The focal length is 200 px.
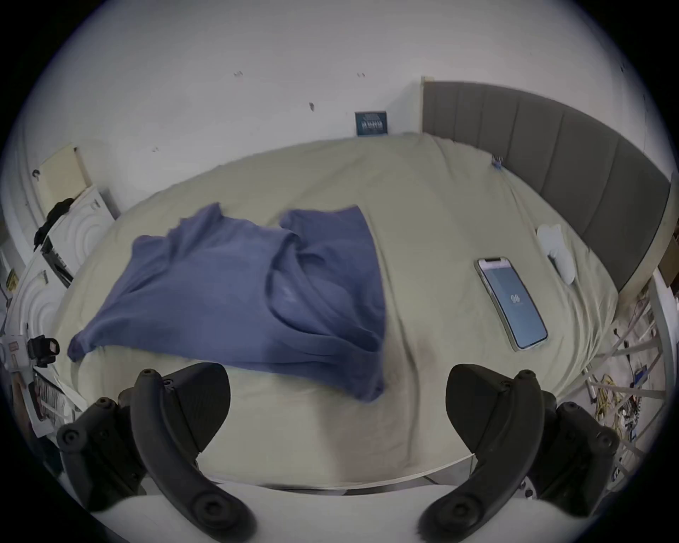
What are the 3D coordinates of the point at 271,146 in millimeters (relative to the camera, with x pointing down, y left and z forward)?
(-680, 372, 917)

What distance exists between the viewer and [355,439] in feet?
0.461

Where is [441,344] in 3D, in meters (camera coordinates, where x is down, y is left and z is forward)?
(0.079, -0.111, 0.191)

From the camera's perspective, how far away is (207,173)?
0.839m

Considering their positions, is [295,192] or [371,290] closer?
[371,290]

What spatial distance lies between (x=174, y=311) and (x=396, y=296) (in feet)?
1.078

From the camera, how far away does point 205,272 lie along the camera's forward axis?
0.279m

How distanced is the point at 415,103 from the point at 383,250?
111.7 cm

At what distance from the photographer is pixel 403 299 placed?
0.234m

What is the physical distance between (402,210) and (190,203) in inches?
26.74

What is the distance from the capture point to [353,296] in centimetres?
23.5

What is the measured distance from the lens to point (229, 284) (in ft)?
0.849

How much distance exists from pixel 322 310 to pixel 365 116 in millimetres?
1108

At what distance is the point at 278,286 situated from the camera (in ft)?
0.789

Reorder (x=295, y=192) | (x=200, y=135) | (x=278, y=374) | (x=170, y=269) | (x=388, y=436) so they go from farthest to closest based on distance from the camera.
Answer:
(x=200, y=135) > (x=295, y=192) > (x=170, y=269) > (x=278, y=374) > (x=388, y=436)

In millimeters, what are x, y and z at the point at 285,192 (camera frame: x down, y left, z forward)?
(-195, 133, 457)

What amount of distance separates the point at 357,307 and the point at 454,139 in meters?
0.839

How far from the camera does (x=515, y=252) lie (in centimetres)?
25.8

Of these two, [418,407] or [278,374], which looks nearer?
[418,407]

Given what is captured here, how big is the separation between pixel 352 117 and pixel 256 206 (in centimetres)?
84.6

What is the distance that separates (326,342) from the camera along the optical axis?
0.185m

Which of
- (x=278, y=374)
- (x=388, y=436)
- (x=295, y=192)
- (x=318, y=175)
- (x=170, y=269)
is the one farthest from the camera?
(x=318, y=175)

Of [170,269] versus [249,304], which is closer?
[249,304]
